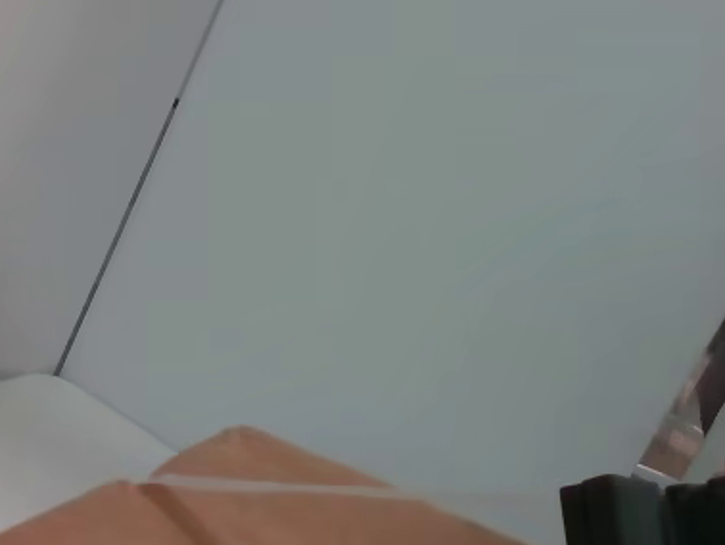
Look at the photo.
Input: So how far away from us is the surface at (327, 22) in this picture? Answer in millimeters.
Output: approx. 796 mm
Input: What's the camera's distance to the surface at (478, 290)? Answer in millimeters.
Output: approx. 771 mm
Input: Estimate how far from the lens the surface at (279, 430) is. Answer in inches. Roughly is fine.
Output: approx. 33 in
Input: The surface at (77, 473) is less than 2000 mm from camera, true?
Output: yes
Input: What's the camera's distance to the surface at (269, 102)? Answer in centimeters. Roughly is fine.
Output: approx. 82 cm
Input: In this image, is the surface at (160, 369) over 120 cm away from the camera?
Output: no
